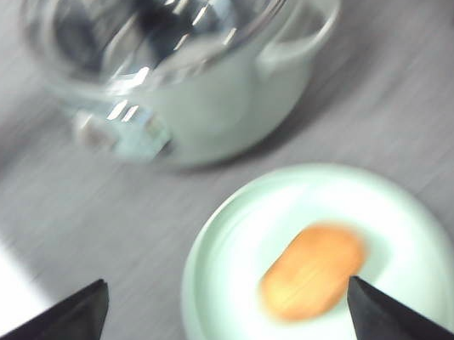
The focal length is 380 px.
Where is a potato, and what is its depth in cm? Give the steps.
Location: (304, 282)
Edge pixels: (277, 317), (349, 228)
Size in pixels = sqrt((349 - 277)^2 + (317 - 228)^2) = 114 px
Real size: about 8.2 cm
Distance = focal length * real size / size in pixels = 380 * 8.2 / 114 = 27.3 cm
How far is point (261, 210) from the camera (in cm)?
34.5
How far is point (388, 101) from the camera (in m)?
0.374
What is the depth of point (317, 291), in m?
0.263
